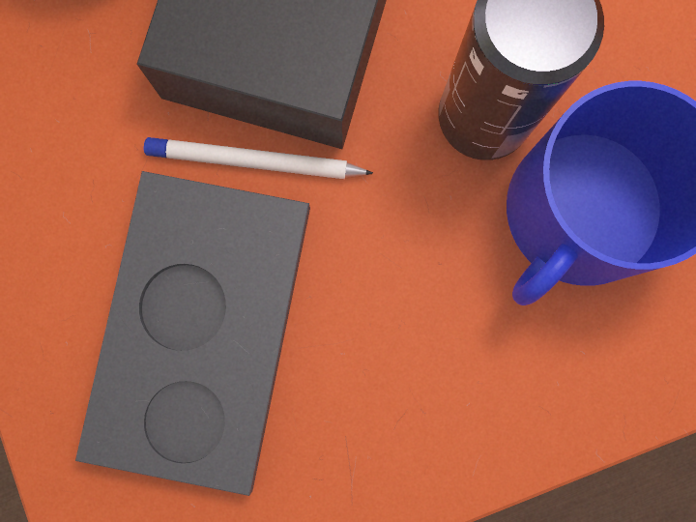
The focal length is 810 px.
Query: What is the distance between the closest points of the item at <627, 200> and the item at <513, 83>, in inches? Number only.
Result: 0.2
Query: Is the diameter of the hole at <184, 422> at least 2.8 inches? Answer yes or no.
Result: No
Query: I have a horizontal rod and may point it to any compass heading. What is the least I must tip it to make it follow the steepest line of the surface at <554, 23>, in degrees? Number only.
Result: 0
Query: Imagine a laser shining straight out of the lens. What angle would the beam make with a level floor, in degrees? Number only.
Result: 83
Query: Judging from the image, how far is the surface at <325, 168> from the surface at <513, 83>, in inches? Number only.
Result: 5.5
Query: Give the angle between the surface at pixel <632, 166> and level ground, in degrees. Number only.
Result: 0
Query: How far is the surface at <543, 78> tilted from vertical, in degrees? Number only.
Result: 44
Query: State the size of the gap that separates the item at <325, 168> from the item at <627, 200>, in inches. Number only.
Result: 3.0
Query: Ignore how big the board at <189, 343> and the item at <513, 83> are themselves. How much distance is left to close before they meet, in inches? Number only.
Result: 3.3
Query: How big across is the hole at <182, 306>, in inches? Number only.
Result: 1.8
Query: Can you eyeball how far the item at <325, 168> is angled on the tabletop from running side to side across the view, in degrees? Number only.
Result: 7
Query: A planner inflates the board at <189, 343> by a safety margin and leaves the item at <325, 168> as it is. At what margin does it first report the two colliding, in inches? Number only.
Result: 0.4
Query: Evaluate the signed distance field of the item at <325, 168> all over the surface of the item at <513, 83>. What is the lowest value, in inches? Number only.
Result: 1.8
